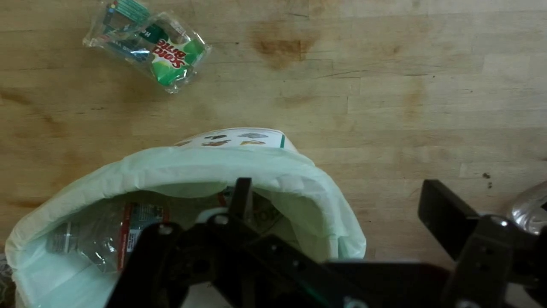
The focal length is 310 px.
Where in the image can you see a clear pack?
[158,51]

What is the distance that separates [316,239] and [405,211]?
258 millimetres

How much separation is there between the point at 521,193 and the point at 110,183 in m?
0.499

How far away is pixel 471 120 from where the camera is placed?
15.75 inches

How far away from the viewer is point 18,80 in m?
0.419

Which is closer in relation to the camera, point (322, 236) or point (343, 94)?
point (322, 236)

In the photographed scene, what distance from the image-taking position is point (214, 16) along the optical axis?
1.236 feet

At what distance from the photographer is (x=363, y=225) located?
18.19 inches

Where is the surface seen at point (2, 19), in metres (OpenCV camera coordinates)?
(-0.343, -0.170, 0.394)

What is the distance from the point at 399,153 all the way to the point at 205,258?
364 mm

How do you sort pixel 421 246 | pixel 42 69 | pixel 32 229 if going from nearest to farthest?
pixel 32 229 < pixel 42 69 < pixel 421 246

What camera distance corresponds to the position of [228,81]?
0.402 meters

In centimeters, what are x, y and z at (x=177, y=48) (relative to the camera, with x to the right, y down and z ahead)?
(-12.0, -12.8, 37.9)

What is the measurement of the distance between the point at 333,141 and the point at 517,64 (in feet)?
0.769

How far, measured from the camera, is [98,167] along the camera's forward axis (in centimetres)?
45.8

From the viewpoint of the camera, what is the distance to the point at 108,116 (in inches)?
16.94

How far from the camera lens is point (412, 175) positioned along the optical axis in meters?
0.430

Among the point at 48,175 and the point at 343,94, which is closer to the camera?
the point at 343,94
